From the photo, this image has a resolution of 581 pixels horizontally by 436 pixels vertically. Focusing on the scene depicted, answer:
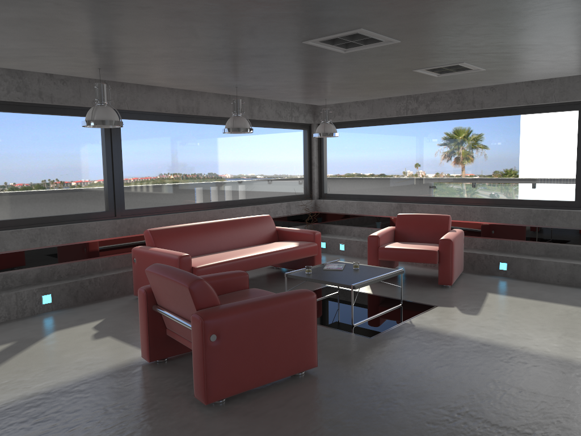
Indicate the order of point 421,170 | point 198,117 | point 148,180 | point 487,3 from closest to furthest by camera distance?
point 487,3 < point 148,180 < point 198,117 < point 421,170

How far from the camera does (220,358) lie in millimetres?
3480

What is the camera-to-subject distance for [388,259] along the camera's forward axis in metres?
6.92

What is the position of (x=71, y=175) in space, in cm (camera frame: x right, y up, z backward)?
(-283, 55, -652)

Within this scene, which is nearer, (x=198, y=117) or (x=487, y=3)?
(x=487, y=3)

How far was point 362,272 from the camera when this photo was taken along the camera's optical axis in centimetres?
577

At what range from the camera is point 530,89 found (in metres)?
7.18

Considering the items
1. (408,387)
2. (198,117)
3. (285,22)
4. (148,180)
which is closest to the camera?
(285,22)

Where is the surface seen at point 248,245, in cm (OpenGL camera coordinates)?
(-63, -41, -748)

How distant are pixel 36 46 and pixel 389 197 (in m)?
6.39

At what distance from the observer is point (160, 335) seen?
427 cm

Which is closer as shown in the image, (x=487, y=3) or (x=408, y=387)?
(x=487, y=3)

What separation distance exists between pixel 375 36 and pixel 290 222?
5.84 meters

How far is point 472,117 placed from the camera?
7907 millimetres

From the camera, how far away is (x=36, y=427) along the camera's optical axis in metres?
3.28

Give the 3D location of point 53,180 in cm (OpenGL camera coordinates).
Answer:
(-300, 47, -635)

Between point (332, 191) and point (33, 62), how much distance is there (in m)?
6.31

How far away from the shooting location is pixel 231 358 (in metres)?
3.53

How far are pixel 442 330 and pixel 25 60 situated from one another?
15.3 ft

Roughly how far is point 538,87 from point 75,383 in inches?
269

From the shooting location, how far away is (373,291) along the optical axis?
6.58 meters

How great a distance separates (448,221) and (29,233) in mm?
5622

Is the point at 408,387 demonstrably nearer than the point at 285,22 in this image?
No
